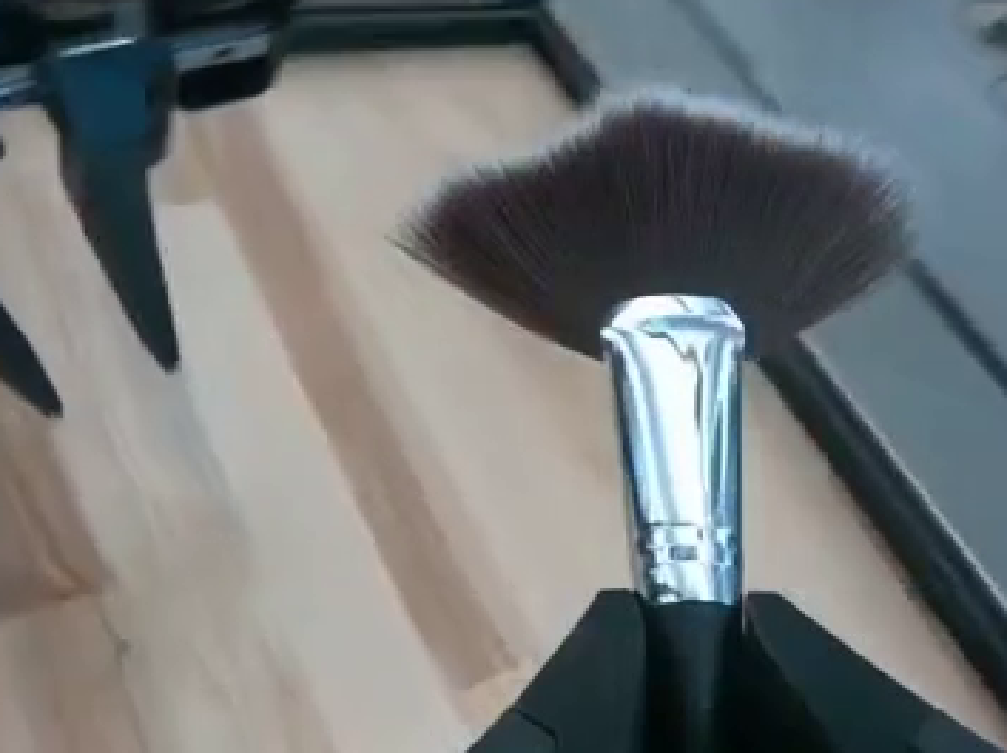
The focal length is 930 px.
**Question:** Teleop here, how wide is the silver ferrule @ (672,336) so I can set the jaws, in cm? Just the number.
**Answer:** 1.5

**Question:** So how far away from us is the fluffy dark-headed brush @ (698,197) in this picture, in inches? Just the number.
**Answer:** 4.8

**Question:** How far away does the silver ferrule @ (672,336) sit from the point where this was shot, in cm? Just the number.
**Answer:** 11.5

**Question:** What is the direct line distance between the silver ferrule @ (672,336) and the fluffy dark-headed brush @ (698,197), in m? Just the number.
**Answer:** 0.021

